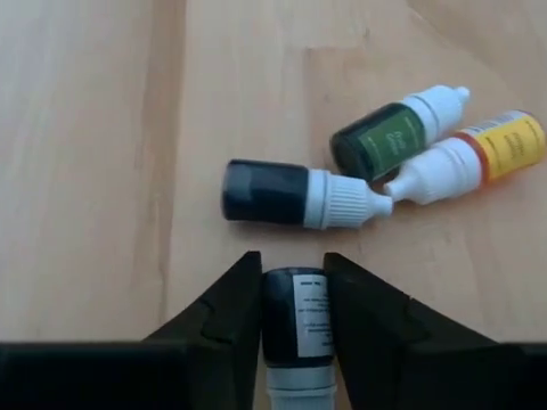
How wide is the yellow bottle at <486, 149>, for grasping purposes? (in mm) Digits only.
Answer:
15
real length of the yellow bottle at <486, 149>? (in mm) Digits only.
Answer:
46
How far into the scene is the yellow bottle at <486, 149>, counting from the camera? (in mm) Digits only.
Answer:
97
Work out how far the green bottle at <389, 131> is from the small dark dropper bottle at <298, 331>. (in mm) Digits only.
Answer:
57
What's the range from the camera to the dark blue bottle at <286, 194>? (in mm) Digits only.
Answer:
95
